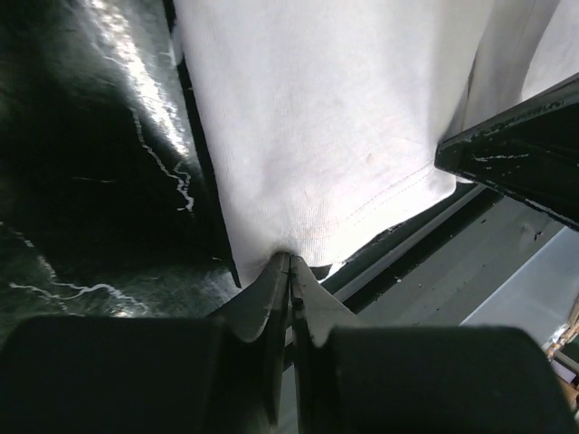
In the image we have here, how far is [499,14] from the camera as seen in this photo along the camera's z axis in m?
0.151

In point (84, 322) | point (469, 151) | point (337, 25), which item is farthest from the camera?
point (469, 151)

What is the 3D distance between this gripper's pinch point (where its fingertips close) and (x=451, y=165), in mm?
91

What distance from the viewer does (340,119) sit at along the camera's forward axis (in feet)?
0.422

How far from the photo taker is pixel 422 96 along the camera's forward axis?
0.483ft

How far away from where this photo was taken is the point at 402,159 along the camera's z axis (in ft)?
0.512

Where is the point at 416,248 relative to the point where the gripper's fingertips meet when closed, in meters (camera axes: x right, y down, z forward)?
(0.083, -0.001, 0.078)

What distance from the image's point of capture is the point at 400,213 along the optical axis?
0.561ft

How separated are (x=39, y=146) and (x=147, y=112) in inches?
1.10

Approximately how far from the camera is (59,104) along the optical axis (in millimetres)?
85

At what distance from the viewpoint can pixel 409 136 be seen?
15.3 centimetres

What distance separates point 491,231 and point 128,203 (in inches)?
10.13

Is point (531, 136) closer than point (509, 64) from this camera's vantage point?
Yes

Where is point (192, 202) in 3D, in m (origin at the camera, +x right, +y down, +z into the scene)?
(-0.033, -0.006, 0.118)

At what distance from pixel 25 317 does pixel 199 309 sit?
56 millimetres

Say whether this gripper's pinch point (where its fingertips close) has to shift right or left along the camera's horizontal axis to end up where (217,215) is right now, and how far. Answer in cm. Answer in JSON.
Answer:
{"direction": "left", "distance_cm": 2.4}

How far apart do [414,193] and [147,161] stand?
0.403 feet

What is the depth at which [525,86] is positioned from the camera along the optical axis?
0.606 ft

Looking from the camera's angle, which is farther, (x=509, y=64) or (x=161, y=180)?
(x=509, y=64)

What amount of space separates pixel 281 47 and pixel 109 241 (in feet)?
0.259

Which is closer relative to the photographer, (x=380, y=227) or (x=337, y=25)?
(x=337, y=25)

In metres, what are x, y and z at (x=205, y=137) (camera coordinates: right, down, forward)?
(-0.026, -0.026, 0.109)

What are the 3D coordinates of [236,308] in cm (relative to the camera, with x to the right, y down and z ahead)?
(-1.4, 2.2, 8.9)

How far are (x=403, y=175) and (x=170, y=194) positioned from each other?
103 millimetres

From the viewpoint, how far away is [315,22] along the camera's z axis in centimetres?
10.7

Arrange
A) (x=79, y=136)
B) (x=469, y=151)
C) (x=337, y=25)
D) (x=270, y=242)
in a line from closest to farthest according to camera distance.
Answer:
1. (x=79, y=136)
2. (x=337, y=25)
3. (x=270, y=242)
4. (x=469, y=151)

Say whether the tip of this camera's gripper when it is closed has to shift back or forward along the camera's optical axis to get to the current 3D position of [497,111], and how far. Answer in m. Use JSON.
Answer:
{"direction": "forward", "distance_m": 0.026}
